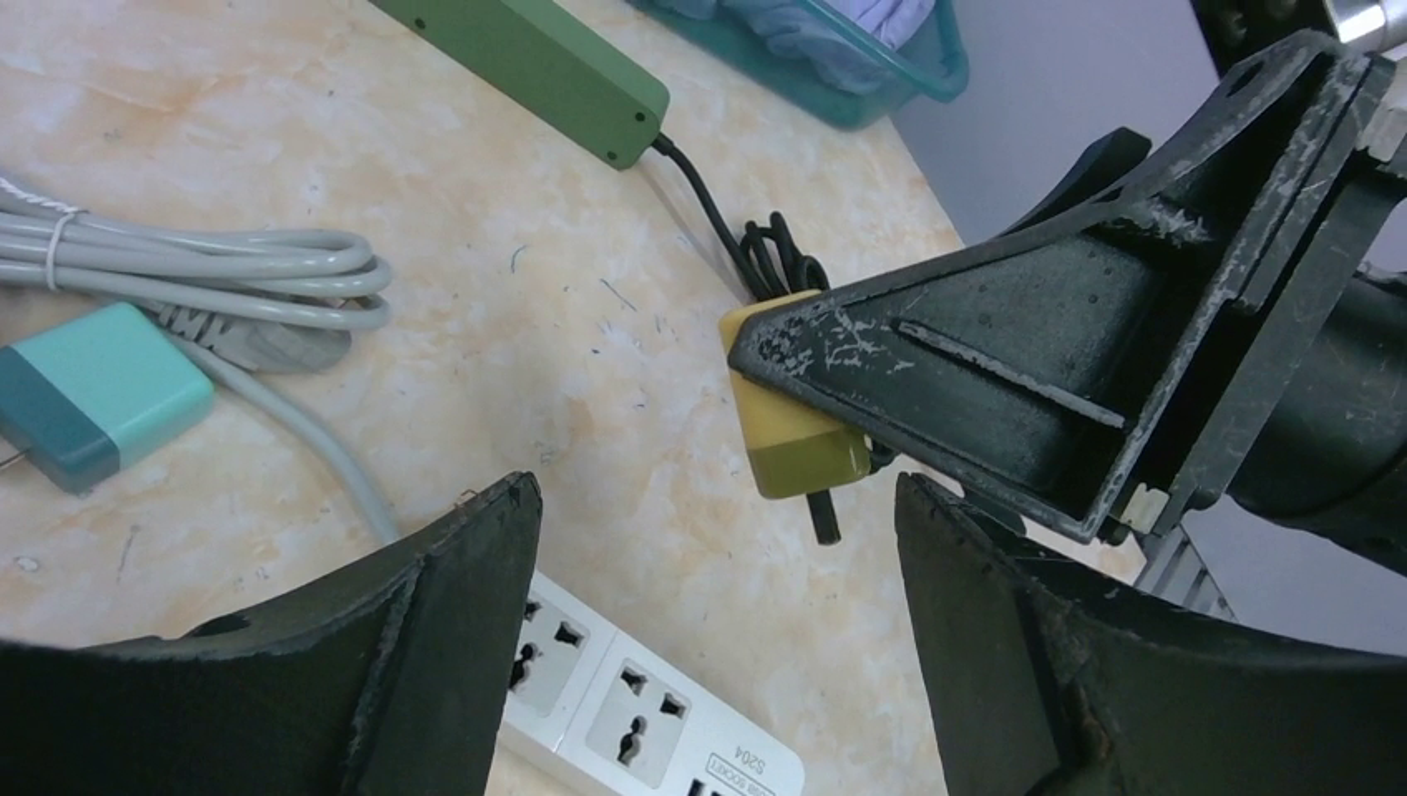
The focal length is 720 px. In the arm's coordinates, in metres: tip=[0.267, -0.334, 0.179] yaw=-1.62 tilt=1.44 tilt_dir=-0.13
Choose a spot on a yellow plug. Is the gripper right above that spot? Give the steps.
Yellow plug: at (808, 455)
Going straight down, the gripper lands at: (476, 639)
Gap right in the image ≈ 0.020 m
Gap up in the image ≈ 0.012 m
Image right, in the arm's axes = (cos(yaw), sin(yaw)) = (cos(-1.62), sin(-1.62)) = (-0.049, -0.999)
Image up, in the arm's axes = (-sin(yaw), cos(yaw)) = (0.999, -0.049)
Move = gap right * image right + gap up * image up = 0.020 * (-0.049, -0.999) + 0.012 * (0.999, -0.049) = (0.011, -0.021) m
Goal = tip + move = (0.267, -0.334) + (0.011, -0.021) = (0.278, -0.355) m
Distance to move = sqrt(0.011^2 + (-0.021)^2) = 0.024 m
Lined up (within 0.02 m)? 0.024 >= 0.02, so no
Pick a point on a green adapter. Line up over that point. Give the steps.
Green adapter: at (520, 42)
Going straight down, the gripper lands at: (476, 639)
Gap right in the image ≈ -0.043 m, after correcting for the viewing angle (in raw pixels, the point is right of the landing spot)
Gap up in the image ≈ 0.277 m
Image right, in the arm's axes = (cos(yaw), sin(yaw)) = (cos(-1.62), sin(-1.62)) = (-0.049, -0.999)
Image up, in the arm's axes = (-sin(yaw), cos(yaw)) = (0.999, -0.049)
Move = gap right * image right + gap up * image up = -0.043 * (-0.049, -0.999) + 0.277 * (0.999, -0.049) = (0.279, 0.029) m
Goal = tip + move = (0.267, -0.334) + (0.279, 0.029) = (0.546, -0.305) m
Distance to move = sqrt(0.279^2 + 0.029^2) = 0.281 m
Lined up before the move (within 0.02 m)? 0.281 >= 0.02, so no
